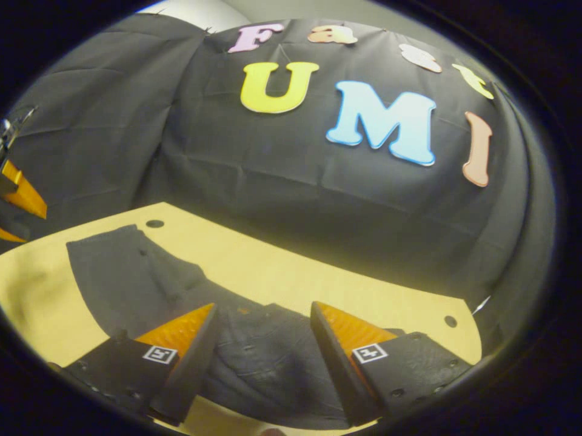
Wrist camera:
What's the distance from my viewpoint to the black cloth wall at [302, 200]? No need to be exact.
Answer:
67 centimetres
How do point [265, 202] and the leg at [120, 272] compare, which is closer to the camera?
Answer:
the leg at [120, 272]
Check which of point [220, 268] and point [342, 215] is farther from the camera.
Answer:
point [342, 215]
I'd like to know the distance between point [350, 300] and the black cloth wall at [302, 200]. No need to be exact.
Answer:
42 centimetres
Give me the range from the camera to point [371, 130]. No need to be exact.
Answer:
55 centimetres
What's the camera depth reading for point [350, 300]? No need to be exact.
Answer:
36 centimetres
